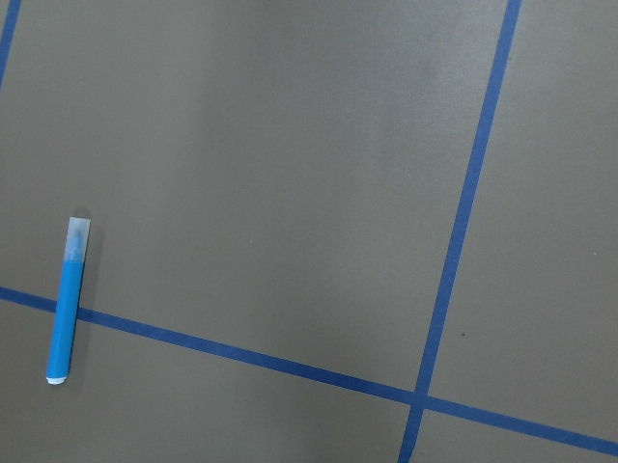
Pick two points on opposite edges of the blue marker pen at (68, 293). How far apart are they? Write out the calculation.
Real span ~ 13.2 cm
Edge pixels: (55, 384), (79, 218)
Apparent span = sqrt((79 - 55)**2 + (384 - 218)**2) = 168 px
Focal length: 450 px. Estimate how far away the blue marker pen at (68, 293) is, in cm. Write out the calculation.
Depth = focal length * real span / apparent span = 450 * 13.2 / 168 = 35.4 cm
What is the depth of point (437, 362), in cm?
34.1
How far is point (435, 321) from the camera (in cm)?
34.2
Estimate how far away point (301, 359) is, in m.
0.348
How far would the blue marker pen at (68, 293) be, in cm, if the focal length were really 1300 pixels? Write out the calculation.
Depth = focal length * real span / apparent span = 1300 * 13.2 / 168 = 102.1 cm
